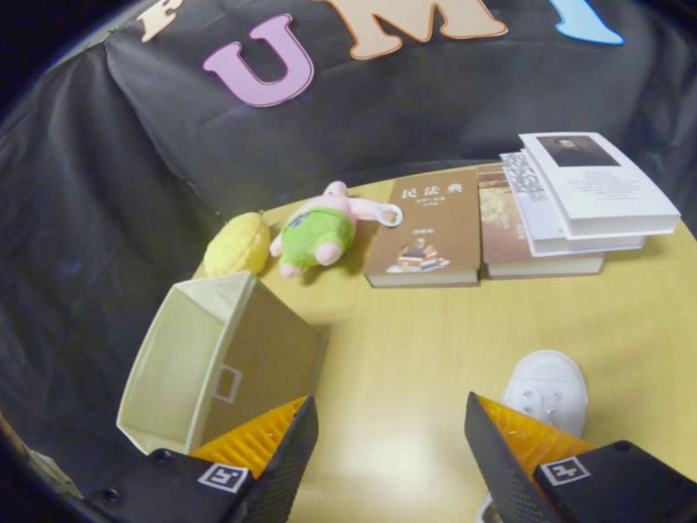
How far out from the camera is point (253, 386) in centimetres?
28.2

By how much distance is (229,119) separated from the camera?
0.719 m

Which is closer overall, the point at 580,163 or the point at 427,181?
the point at 580,163

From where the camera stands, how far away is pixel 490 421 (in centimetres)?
9.2

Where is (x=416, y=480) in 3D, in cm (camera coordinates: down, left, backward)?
(27.1, -6.3, -22.9)

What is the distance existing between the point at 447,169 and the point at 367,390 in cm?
63.5

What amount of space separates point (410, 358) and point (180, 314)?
0.367 metres

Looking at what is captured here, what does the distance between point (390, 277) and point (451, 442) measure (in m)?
0.268

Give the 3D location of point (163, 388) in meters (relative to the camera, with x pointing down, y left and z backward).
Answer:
(0.209, 0.298, -0.351)

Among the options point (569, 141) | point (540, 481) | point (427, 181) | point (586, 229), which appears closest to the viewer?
point (540, 481)

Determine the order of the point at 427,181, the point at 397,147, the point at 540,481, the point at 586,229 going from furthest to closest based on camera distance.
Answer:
the point at 397,147 > the point at 427,181 > the point at 586,229 > the point at 540,481

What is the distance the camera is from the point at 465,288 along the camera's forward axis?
38.0 cm

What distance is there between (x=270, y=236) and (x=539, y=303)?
0.618 metres

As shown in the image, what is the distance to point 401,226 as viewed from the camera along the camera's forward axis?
479 mm

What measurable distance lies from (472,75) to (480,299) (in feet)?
1.851

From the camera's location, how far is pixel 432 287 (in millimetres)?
405

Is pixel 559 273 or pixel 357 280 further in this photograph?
pixel 357 280

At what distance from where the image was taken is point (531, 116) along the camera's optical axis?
514mm

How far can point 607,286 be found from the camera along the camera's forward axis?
0.274m

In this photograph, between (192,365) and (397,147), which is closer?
(192,365)

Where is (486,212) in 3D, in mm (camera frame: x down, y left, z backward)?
(-93, -211, -419)

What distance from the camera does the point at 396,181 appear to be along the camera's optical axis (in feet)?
2.013

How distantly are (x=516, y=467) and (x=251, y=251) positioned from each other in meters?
0.604
